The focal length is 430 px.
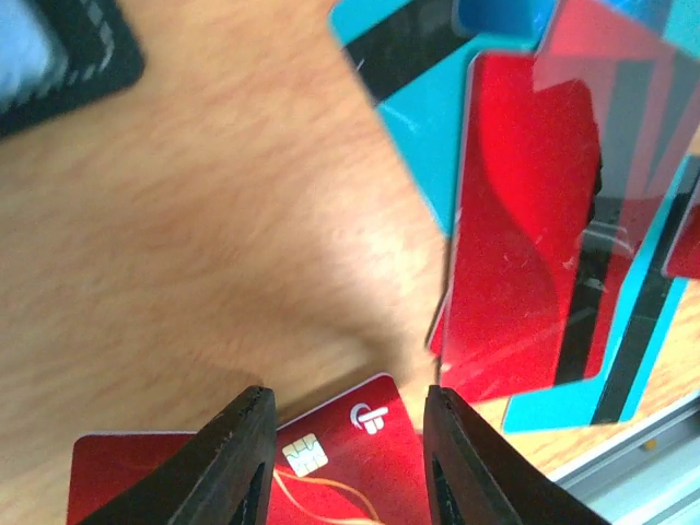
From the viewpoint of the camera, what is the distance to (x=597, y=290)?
0.379ft

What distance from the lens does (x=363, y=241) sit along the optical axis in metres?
0.091

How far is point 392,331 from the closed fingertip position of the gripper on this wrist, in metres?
0.020

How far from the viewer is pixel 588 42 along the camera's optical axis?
0.091m

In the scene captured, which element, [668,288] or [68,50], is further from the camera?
[668,288]

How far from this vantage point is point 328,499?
10.6 centimetres

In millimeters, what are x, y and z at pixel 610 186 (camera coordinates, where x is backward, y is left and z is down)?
(-105, -65, -18)

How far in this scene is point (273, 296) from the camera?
89mm

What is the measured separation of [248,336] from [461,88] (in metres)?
0.067

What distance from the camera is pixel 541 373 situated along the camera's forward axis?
0.120m

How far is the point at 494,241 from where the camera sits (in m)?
0.100

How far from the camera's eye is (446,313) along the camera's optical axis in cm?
10.3

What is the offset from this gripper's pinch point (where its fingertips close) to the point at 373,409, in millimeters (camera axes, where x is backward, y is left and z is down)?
(-7, -6, 2)

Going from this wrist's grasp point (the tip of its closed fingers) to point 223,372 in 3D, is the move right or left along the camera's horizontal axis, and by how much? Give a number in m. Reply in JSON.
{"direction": "left", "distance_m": 0.027}

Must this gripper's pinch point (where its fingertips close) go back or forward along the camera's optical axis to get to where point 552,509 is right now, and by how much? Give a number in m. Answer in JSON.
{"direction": "back", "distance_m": 0.044}

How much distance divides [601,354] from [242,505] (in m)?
0.106

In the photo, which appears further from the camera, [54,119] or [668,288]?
[668,288]

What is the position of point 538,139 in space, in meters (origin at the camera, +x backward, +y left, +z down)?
(-0.095, -0.043, -0.027)

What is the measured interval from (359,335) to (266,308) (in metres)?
0.023

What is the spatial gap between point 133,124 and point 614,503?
20.1cm

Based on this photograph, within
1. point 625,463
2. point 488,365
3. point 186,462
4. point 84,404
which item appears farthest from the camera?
point 625,463

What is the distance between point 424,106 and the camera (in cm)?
8.5

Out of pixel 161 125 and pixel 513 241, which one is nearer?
pixel 161 125

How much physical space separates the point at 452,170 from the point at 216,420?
6.8 centimetres

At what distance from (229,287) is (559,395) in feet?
0.333

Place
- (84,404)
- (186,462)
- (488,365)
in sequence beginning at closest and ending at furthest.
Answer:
(186,462) → (84,404) → (488,365)

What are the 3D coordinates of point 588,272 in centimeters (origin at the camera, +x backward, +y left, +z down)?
(-11.2, -6.4, 0.4)
